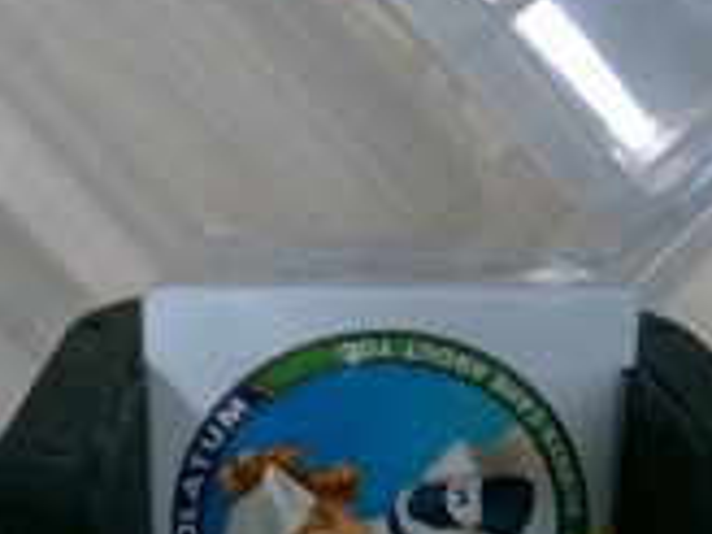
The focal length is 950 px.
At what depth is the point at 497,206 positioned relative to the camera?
302mm

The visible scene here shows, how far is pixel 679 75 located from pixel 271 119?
0.132 metres

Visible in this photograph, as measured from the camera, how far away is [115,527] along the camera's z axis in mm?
74

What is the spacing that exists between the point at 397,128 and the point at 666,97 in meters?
0.088

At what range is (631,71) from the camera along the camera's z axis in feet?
1.018

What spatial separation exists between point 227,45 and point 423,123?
0.213ft

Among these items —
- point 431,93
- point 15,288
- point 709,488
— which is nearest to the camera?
point 709,488

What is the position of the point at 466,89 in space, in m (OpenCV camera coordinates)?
(0.034, -0.055, 0.302)

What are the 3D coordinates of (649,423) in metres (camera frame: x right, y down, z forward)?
(0.025, 0.013, 0.081)

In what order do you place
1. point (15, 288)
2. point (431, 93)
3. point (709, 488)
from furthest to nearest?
1. point (431, 93)
2. point (15, 288)
3. point (709, 488)

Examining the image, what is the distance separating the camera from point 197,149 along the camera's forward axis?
0.945 feet

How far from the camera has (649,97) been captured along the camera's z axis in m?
0.311

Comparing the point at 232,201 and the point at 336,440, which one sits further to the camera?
the point at 232,201

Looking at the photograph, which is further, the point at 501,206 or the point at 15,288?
the point at 501,206

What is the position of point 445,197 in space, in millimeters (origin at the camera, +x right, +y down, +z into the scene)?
(27, -21, 299)

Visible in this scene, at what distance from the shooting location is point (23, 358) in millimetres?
277

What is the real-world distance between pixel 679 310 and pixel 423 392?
248mm

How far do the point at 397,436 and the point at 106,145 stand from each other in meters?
0.224

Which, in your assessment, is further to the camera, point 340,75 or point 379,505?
point 340,75

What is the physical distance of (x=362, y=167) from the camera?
296mm

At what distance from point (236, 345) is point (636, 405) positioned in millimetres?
35

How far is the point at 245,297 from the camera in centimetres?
8.0

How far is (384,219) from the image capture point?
29.6cm
